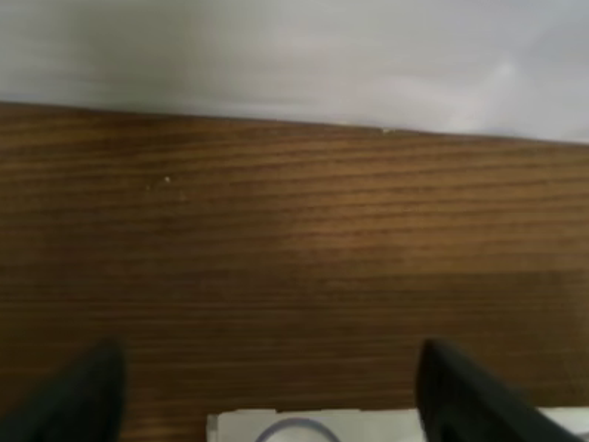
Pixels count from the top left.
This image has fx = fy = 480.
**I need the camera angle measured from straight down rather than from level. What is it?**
approximately 24 degrees

